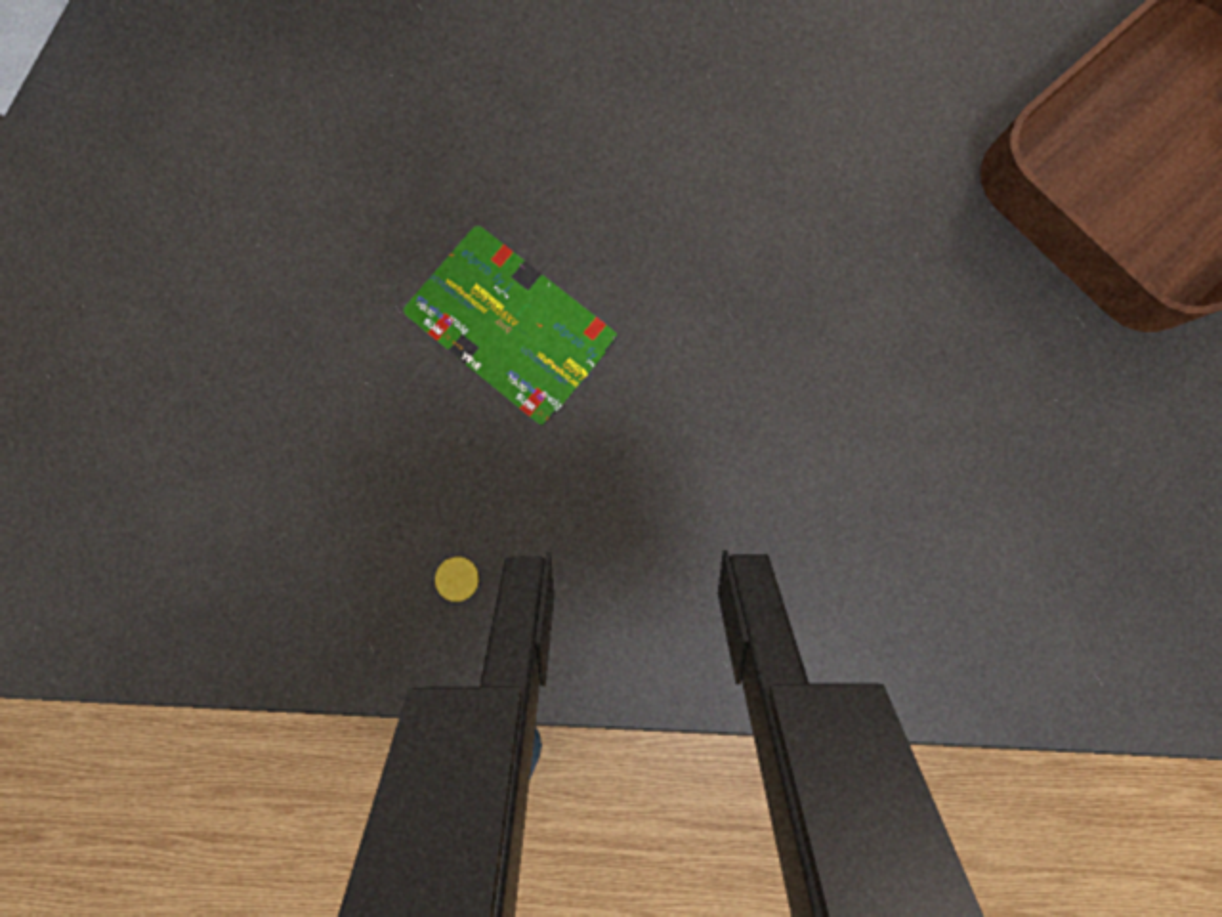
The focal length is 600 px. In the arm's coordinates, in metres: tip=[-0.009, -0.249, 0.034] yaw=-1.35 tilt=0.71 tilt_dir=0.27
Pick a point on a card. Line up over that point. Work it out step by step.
Card: at (510, 325)
Spot straight below the gripper: (637, 551)
Offset right in the picture ≈ -0.056 m
Offset up in the picture ≈ 0.103 m
Picture right, in the arm's axes = (cos(yaw), sin(yaw)) = (cos(-1.35), sin(-1.35)) = (0.219, -0.976)
Picture up, in the arm's axes = (-sin(yaw), cos(yaw)) = (0.976, 0.219)
Move = offset right · picture right + offset up · picture up = -0.056 · (0.219, -0.976) + 0.103 · (0.976, 0.219) = (0.088, 0.077) m
New position = tip + move = (-0.009, -0.249) + (0.088, 0.077) = (0.079, -0.172) m
Distance to move = √(0.088² + 0.077²) = 0.117 m
Lined up to begin with (within 0.02 m)? 0.117 ≥ 0.02, so no
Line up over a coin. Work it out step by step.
Coin: at (457, 579)
Spot straight below the gripper: (637, 551)
Offset right in the picture ≈ -0.078 m
Offset up in the picture ≈ -0.011 m
Picture right, in the arm's axes = (cos(yaw), sin(yaw)) = (cos(-1.35), sin(-1.35)) = (0.219, -0.976)
Picture up, in the arm's axes = (-sin(yaw), cos(yaw)) = (0.976, 0.219)
Move = offset right · picture right + offset up · picture up = -0.078 · (0.219, -0.976) + (-0.011) · (0.976, 0.219) = (-0.028, 0.074) m
New position = tip + move = (-0.009, -0.249) + (-0.028, 0.074) = (-0.037, -0.175) m
Distance to move = √((-0.028)² + 0.074²) = 0.079 m
Lined up to begin with (within 0.02 m)? 0.079 ≥ 0.02, so no
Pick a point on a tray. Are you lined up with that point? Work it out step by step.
Tray: at (1127, 169)
Spot straight below the gripper: (637, 551)
Offset right in the picture ≈ 0.221 m
Offset up in the picture ≈ 0.166 m
Picture right, in the arm's axes = (cos(yaw), sin(yaw)) = (cos(-1.35), sin(-1.35)) = (0.219, -0.976)
Picture up, in the arm's axes = (-sin(yaw), cos(yaw)) = (0.976, 0.219)
Move = offset right · picture right + offset up · picture up = 0.221 · (0.219, -0.976) + 0.166 · (0.976, 0.219) = (0.210, -0.179) m
New position = tip + move = (-0.009, -0.249) + (0.210, -0.179) = (0.201, -0.428) m
Distance to move = √(0.210² + (-0.179)²) = 0.276 m
Lined up (within 0.02 m)? 0.276 ≥ 0.02, so no
